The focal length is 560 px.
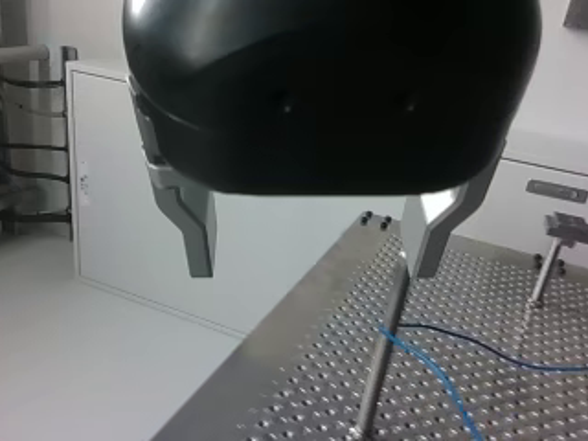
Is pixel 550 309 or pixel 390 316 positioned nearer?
pixel 390 316

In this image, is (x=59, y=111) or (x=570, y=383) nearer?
(x=570, y=383)

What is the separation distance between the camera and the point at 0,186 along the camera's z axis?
77.39 inches

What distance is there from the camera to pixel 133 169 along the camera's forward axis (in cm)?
159.9

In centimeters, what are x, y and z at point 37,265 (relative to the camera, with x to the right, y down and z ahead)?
(-88.5, 15.5, 189.6)

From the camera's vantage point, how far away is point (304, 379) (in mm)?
475

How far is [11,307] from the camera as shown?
1653mm

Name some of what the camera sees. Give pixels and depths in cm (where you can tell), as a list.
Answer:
- blue cable (447,381)
- thin upright post (379,359): 39.0 cm

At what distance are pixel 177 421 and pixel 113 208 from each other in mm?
1370

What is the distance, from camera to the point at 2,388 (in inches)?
52.87

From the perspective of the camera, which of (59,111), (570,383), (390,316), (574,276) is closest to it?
(390,316)

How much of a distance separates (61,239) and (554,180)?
1.688m

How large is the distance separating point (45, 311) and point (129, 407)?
0.501m

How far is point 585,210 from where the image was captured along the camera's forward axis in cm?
117.7

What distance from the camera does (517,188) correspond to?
1.208 metres

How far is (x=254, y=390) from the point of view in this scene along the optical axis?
1.481 feet

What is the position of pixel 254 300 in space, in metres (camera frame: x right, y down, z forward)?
(-0.114, 0.231, 1.597)

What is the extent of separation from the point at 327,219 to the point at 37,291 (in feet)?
3.260
